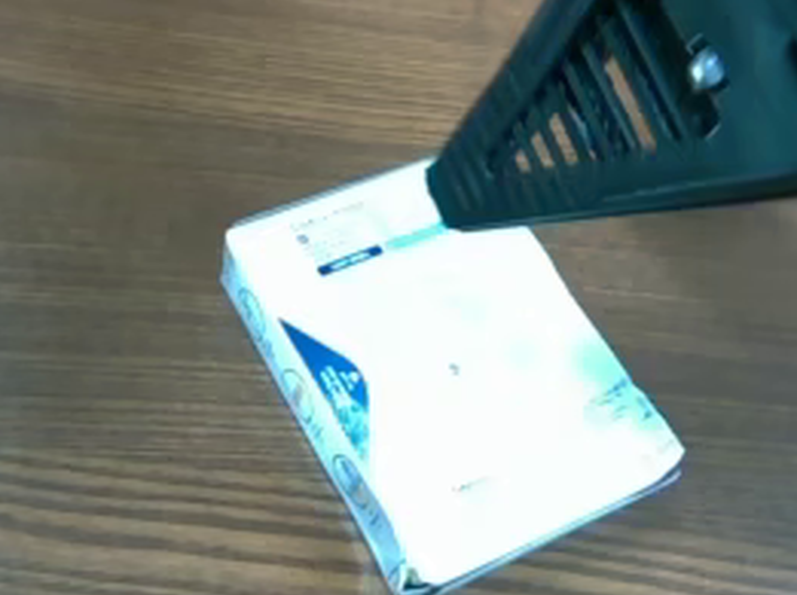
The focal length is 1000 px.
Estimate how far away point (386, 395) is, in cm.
24.8
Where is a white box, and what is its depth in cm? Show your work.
Location: (487, 428)
Opposite edges: (351, 183), (549, 541)
Size in the image = sqrt((549 - 351)^2 + (541 - 183)^2) = 409 px
Physical size: about 11.0 cm
Distance from the camera = focal length * physical size / size in the image = 1000 * 11.0 / 409 = 26.9 cm
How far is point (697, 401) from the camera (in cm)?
28.3
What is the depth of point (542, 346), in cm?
25.8
